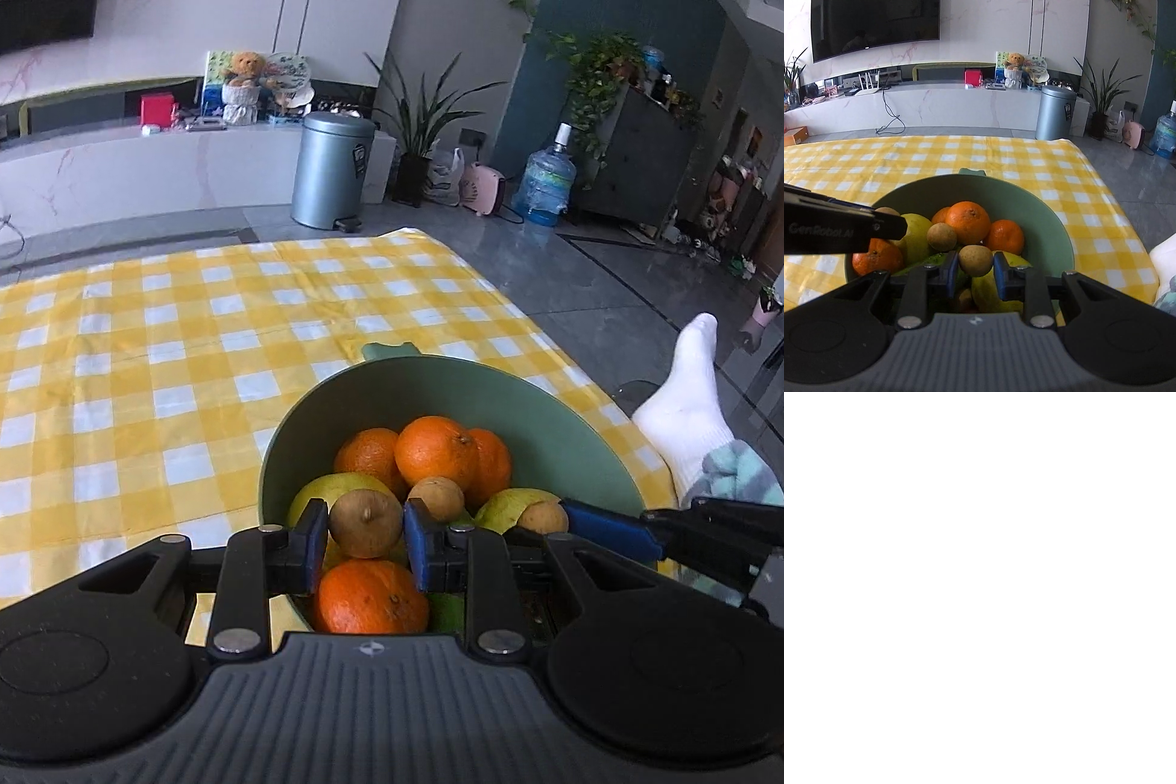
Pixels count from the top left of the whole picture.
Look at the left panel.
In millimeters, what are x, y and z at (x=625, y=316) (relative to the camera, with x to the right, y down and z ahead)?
(932, -307, 1613)

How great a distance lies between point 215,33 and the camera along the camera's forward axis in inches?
45.63

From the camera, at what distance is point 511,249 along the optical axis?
178.6 centimetres

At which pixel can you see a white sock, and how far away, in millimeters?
(682, 399), 377 millimeters

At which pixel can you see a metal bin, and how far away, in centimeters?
(332, 169), 134.5 centimeters

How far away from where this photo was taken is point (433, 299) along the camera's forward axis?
0.467 m

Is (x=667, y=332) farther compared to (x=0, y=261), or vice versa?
(x=667, y=332)

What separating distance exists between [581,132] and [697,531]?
8.523ft

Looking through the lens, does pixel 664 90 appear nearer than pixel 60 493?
No

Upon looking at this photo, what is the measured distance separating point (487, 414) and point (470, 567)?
0.629 ft

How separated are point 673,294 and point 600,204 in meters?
0.702

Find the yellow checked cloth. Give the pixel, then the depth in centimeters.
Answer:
(97, 374), 28.5 centimeters

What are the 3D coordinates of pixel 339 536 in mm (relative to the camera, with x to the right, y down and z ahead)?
(-18, 49, 146)

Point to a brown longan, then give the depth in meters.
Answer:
(367,522), 0.146 meters

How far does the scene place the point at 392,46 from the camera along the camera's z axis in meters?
1.511

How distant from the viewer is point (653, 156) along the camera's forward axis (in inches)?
88.62

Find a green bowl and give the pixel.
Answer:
[432,369]

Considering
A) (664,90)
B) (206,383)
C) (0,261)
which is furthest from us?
(664,90)

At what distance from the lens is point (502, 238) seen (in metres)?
1.852

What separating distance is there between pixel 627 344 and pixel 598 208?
4.630ft

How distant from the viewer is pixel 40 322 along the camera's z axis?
12.08 inches

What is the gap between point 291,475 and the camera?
0.197 m
